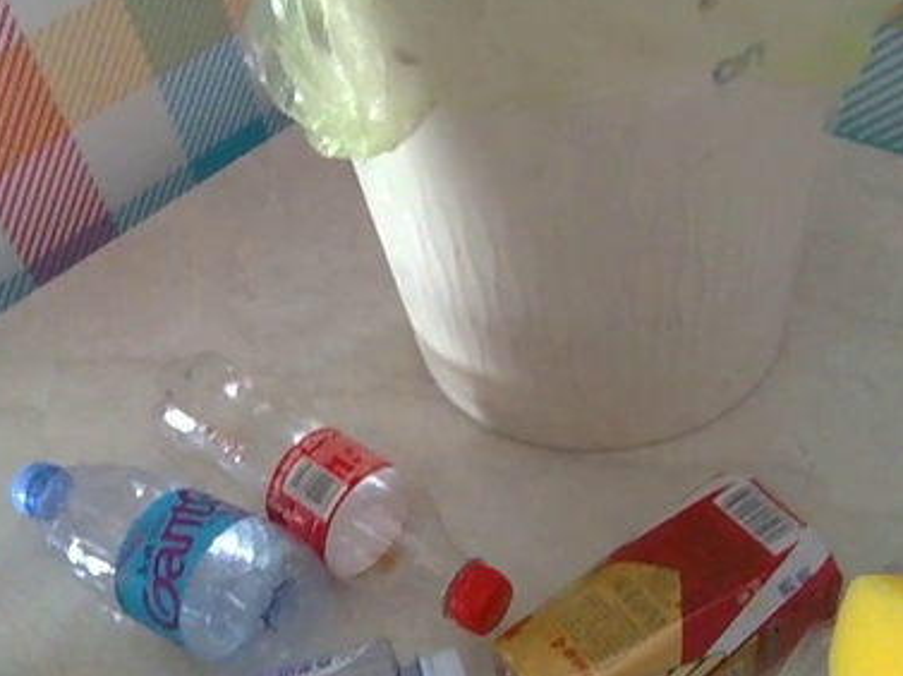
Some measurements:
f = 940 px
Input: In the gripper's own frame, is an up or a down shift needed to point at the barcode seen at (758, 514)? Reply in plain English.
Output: It's down in the gripper's frame.
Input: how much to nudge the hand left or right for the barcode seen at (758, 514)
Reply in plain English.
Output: Looks like 17.0 cm to the right.
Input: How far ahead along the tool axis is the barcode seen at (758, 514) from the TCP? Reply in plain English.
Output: Close to 24.1 cm.
